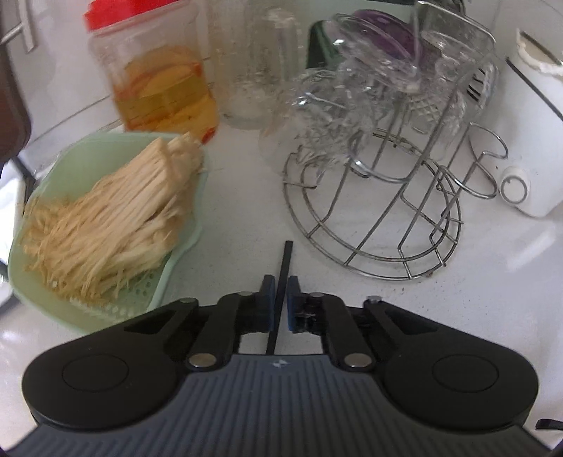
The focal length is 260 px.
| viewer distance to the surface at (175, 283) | 17 cm. |
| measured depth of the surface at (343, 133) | 15 cm. |
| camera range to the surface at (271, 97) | 24 cm. |
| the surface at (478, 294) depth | 17 cm. |
